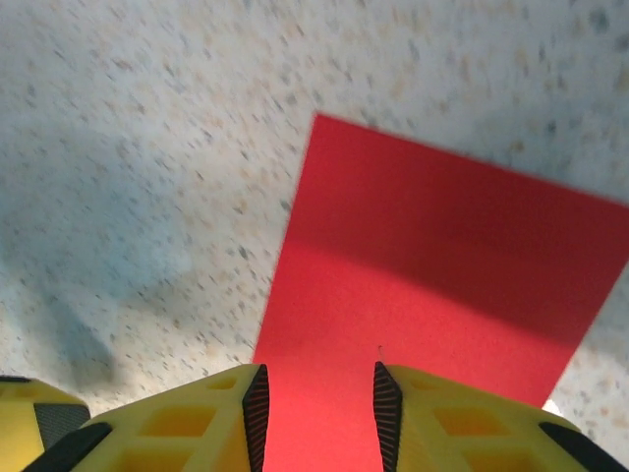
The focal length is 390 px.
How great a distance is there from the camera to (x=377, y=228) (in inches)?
4.84

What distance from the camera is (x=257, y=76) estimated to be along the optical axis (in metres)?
0.130

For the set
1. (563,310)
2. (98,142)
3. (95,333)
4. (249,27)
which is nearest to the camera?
(563,310)

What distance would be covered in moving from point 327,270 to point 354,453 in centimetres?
7.1

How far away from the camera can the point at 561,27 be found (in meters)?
0.093

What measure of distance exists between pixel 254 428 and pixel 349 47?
106mm

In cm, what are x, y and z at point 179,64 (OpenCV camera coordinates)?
(-5.1, -6.6, 14.3)

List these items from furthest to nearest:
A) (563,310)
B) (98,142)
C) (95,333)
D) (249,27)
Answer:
(95,333), (98,142), (249,27), (563,310)

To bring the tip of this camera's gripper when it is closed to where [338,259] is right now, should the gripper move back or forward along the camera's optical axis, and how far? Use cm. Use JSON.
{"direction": "forward", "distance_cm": 3.8}

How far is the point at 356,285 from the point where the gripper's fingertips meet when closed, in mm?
43

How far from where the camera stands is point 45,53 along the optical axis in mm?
172

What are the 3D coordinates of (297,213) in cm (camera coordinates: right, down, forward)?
(-0.6, -0.9, 13.4)

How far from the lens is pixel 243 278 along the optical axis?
149 millimetres

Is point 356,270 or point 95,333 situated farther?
point 95,333

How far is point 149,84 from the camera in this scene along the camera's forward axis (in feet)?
0.494

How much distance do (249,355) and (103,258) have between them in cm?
8.8

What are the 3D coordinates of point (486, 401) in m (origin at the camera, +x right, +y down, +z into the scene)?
(0.031, 0.029, 0.070)

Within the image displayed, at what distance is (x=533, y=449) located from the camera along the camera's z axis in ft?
0.184

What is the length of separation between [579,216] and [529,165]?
18mm

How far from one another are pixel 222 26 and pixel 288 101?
0.037m

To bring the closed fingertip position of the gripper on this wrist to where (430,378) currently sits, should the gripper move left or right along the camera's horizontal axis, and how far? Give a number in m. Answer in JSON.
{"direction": "right", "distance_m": 0.023}

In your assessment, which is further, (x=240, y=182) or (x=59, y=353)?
(x=59, y=353)

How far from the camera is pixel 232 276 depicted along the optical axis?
0.151 meters

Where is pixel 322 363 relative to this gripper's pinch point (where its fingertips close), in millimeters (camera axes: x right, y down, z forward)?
(1, 11, 48)

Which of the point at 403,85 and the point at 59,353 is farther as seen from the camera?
the point at 59,353

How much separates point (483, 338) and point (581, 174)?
5.3cm

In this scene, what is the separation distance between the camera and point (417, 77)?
0.359 ft
